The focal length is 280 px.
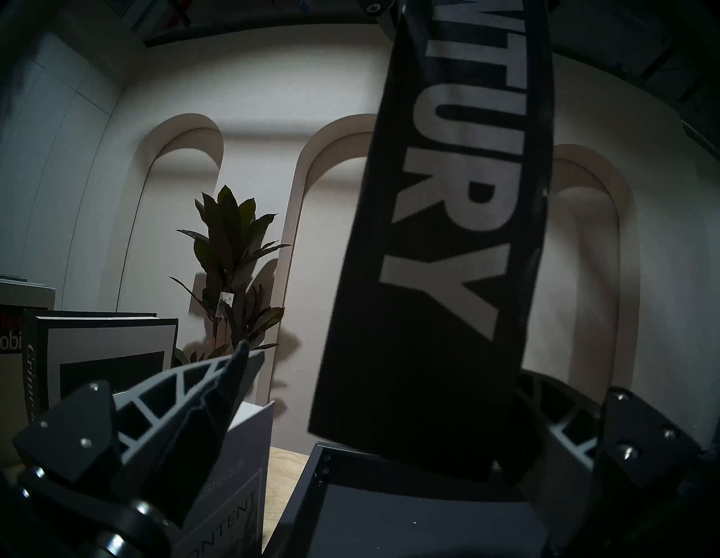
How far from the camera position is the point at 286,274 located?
1.64 meters

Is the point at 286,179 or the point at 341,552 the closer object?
the point at 341,552

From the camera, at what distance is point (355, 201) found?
1.70 meters

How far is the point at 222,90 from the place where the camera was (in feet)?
5.48

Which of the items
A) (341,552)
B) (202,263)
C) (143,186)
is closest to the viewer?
(341,552)

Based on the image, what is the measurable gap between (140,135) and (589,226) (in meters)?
3.12

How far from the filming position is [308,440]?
1556 mm

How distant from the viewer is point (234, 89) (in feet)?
5.46

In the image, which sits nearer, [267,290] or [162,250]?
[267,290]

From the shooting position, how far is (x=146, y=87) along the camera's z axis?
1.75 metres

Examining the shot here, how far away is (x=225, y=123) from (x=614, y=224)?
2.61m

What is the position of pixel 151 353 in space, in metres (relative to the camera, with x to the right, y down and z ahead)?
(-0.229, 0.081, 0.280)

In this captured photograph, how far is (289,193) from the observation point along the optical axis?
1.53 m

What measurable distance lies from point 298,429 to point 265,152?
167.0 cm

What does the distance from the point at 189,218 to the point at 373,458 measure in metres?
1.97

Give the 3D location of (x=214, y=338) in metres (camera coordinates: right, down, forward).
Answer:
(-0.727, 0.299, 1.356)

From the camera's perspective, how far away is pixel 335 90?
1588 millimetres

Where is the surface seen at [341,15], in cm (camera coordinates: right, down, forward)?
(-10.4, -189.3, 165.2)

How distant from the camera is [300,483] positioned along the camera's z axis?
261mm

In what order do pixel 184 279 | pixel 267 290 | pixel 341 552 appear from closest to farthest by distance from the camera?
pixel 341 552 → pixel 267 290 → pixel 184 279

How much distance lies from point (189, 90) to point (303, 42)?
88.0 centimetres

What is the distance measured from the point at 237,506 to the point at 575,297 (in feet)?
6.34

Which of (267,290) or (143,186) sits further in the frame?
(143,186)
